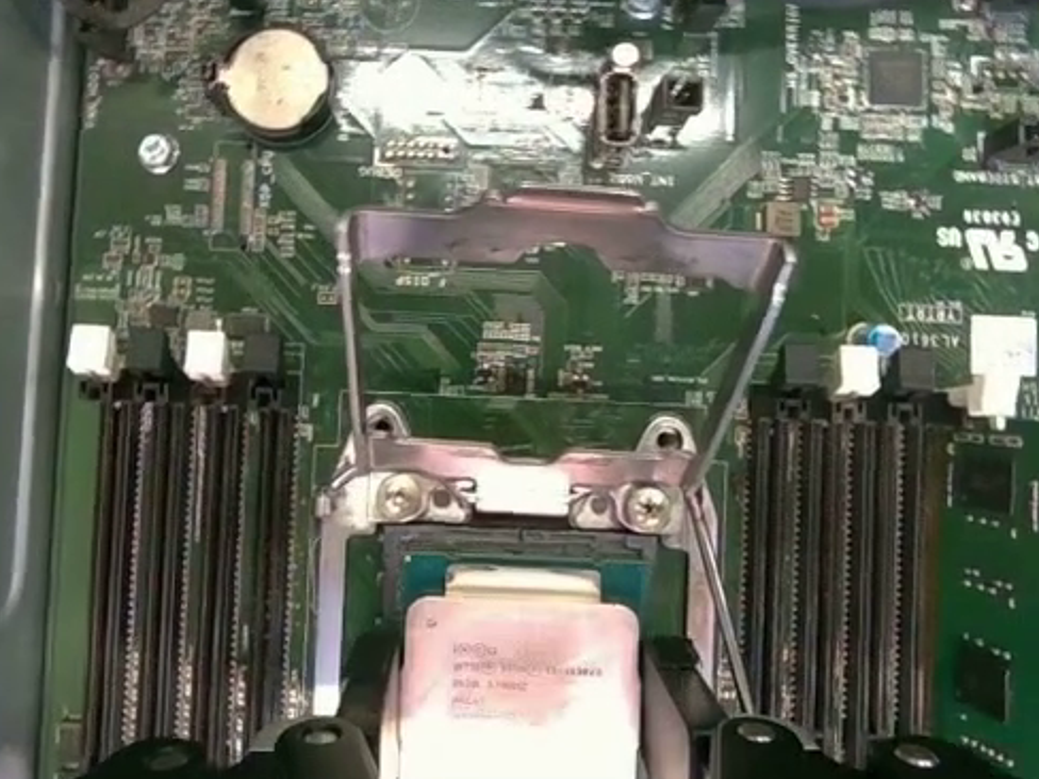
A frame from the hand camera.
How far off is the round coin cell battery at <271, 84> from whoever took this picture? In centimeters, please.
Looks like 16 centimeters.

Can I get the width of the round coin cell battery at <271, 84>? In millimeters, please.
It's about 21 millimeters across.

